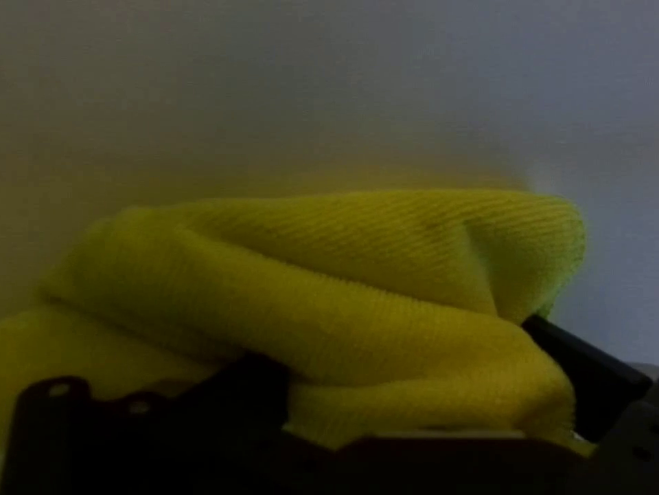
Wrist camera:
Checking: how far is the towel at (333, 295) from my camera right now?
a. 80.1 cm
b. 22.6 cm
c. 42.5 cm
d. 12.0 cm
d
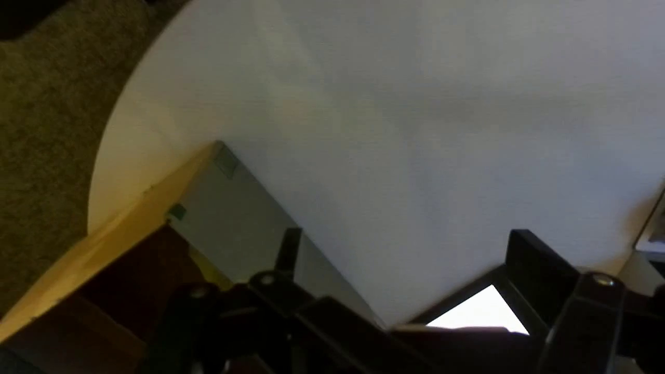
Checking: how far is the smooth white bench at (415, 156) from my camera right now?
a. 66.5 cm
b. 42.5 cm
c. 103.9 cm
a
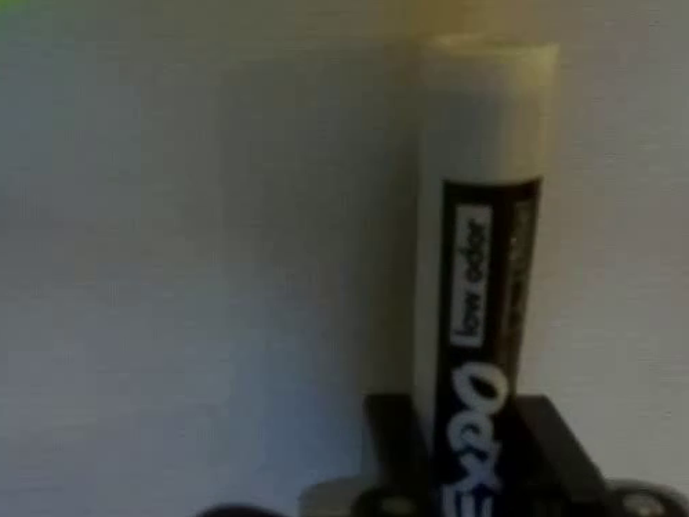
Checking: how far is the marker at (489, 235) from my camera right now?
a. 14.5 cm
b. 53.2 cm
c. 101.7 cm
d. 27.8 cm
a
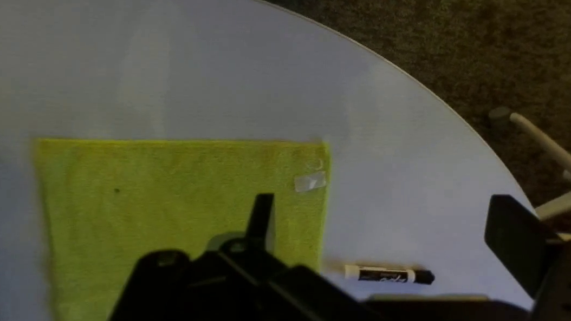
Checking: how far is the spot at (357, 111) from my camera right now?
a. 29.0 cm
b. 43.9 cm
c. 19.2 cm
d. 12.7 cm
b
